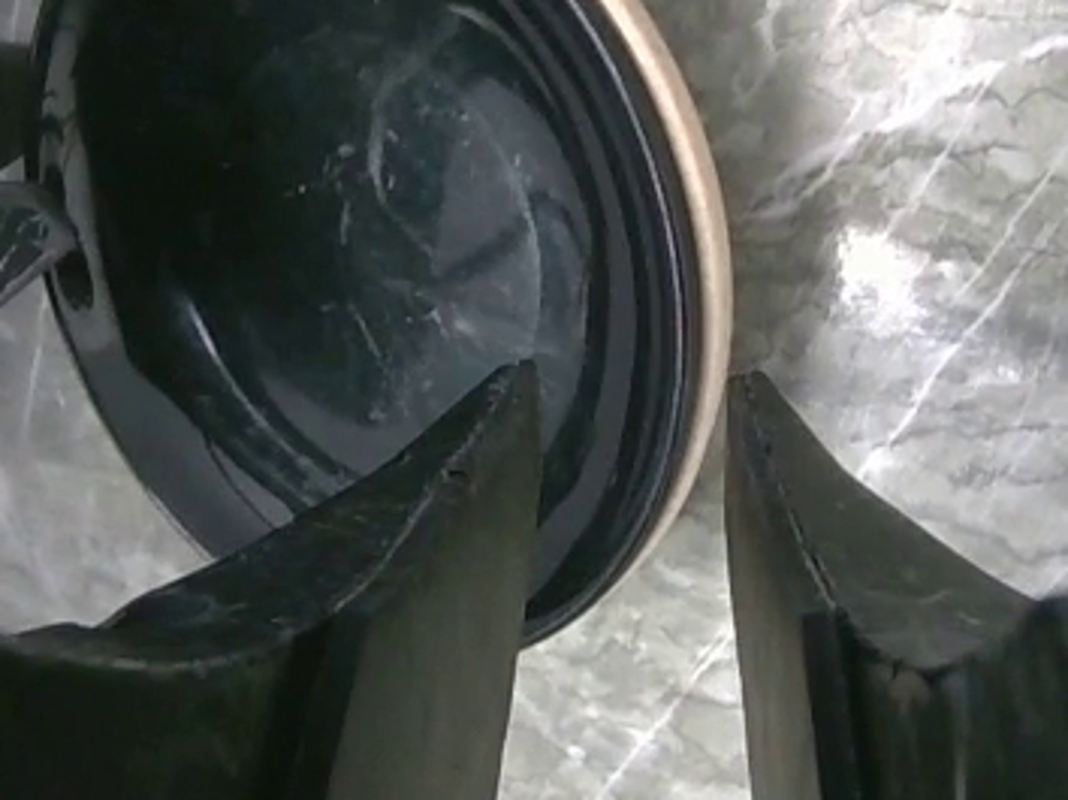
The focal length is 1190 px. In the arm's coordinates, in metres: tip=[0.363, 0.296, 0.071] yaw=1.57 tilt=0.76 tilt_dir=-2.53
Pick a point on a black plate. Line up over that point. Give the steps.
Black plate: at (354, 152)
Spot straight below the gripper: (739, 323)
Error right in the image ≈ -0.082 m
Error up in the image ≈ 0.016 m
Image right, in the arm's axes = (cos(yaw), sin(yaw)) = (cos(1.57), sin(1.57)) = (0.001, 1.000)
Image up, in the arm's axes = (-sin(yaw), cos(yaw)) = (-1.000, 0.001)
Move = error right × image right + error up × image up = -0.082 × (0.001, 1.000) + 0.016 × (-1.000, 0.001) = (-0.016, -0.082) m
Goal = tip + move = (0.363, 0.296) + (-0.016, -0.082) = (0.347, 0.214) m
Length of the move = √((-0.016)² + (-0.082)²) = 0.084 m
Lined up already (within 0.02 m)? 0.084 ≥ 0.02, so no
